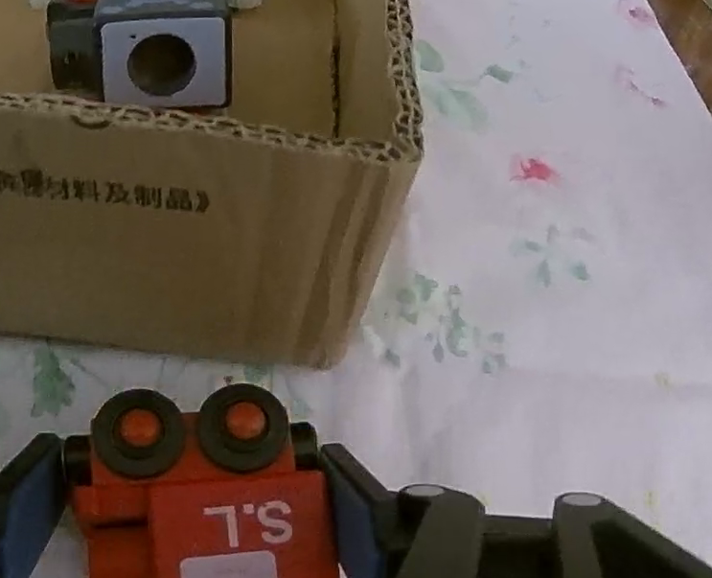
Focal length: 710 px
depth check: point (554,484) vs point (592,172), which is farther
It would be point (592,172).
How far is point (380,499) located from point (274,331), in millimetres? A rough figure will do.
About 61 millimetres apart.
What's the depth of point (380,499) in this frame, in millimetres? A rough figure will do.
Its depth is about 107 millimetres.
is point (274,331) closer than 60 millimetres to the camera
No
